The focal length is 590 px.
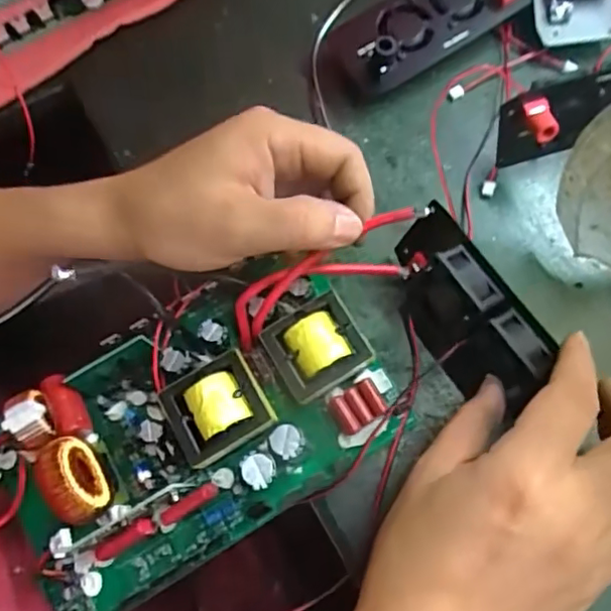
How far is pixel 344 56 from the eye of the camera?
0.396 m

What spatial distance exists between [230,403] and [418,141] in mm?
212

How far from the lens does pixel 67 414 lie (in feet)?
1.119

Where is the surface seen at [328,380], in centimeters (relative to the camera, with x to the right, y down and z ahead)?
(1.3, 3.9, 30.6)

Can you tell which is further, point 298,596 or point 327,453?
point 298,596

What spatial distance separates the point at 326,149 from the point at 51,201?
0.135m

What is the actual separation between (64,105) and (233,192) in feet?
0.715

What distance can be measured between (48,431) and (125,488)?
0.050 m

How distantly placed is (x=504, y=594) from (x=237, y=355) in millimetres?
170

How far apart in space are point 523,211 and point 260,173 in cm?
18.2

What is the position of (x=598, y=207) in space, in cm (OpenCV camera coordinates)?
(16.1, -5.4, 30.6)

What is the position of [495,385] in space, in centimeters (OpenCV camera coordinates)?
(9.6, 4.0, 28.6)

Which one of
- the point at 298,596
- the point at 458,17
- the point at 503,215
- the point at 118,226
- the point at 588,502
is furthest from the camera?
the point at 298,596

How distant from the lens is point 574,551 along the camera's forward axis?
0.706 ft

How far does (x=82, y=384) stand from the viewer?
0.342m

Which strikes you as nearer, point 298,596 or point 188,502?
point 188,502

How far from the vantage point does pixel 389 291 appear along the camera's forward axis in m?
0.355

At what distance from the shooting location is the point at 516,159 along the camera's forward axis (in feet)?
1.228

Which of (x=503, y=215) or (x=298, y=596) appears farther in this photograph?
(x=298, y=596)

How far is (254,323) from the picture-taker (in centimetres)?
32.3

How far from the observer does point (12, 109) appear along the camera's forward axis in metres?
0.429

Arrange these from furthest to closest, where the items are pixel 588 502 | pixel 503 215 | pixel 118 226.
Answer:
pixel 503 215, pixel 118 226, pixel 588 502

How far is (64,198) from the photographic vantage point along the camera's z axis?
299mm
